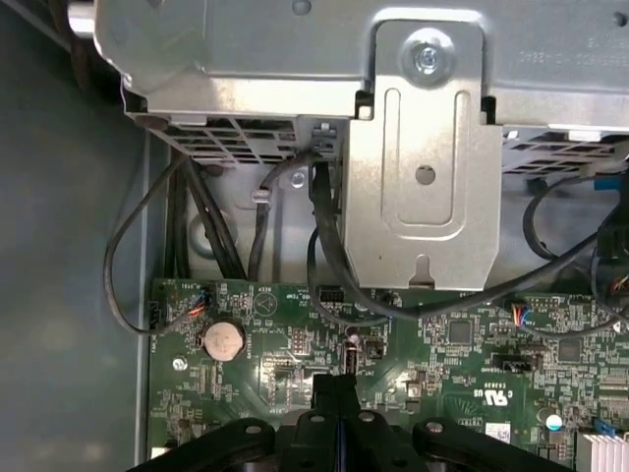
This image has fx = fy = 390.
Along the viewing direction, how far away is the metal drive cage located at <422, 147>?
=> 4.8in
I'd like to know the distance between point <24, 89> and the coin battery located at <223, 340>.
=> 5.3in
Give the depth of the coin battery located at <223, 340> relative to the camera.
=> 7.8in
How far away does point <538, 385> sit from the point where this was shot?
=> 8.0in
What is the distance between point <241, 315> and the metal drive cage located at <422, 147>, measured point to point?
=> 5.1in
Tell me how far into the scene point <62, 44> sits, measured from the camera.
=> 5.0in
